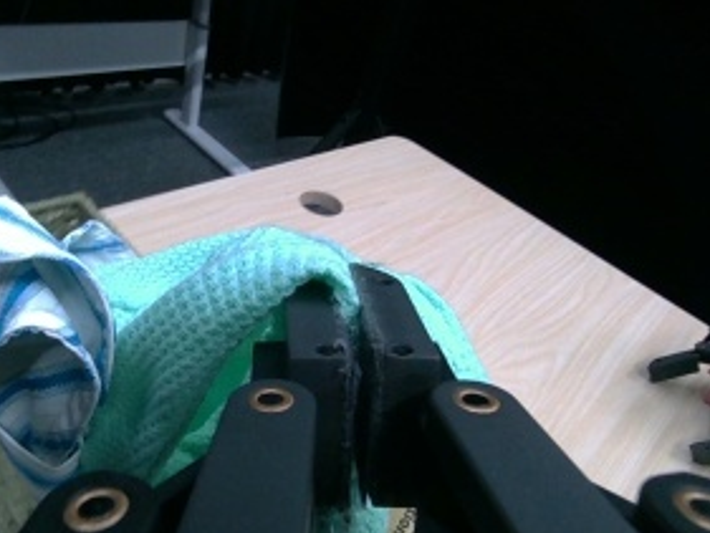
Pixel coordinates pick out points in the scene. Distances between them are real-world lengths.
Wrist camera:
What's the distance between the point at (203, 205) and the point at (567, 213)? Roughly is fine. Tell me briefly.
Somewhere around 898 mm.

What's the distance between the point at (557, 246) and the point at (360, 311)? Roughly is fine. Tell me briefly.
Somewhere around 637 mm.

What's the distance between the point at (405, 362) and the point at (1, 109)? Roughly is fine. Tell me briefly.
Somewhere around 2142 mm.

